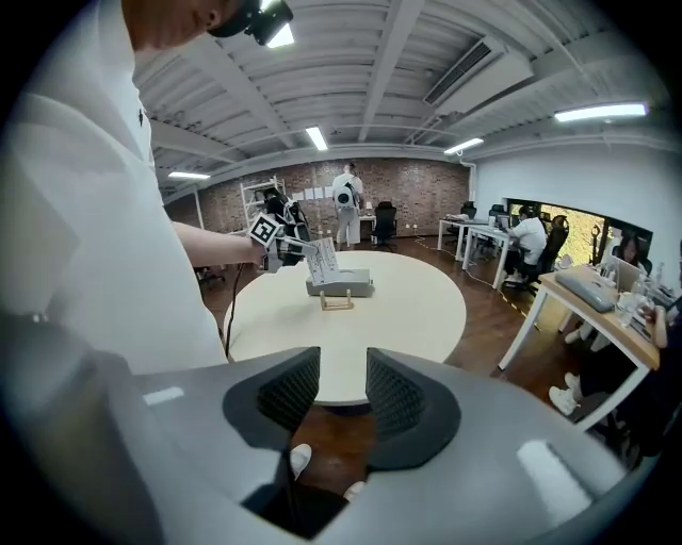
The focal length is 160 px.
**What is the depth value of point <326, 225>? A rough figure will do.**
Roughly 176 inches.

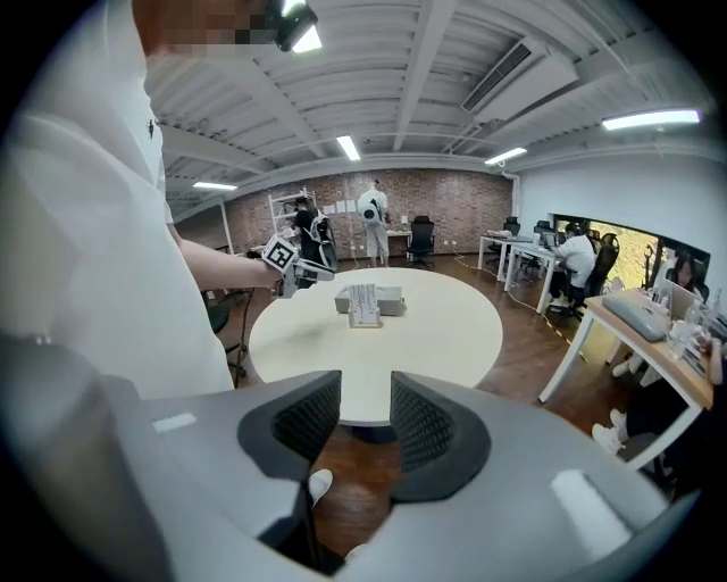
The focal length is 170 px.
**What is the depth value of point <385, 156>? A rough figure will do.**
Roughly 132 inches.

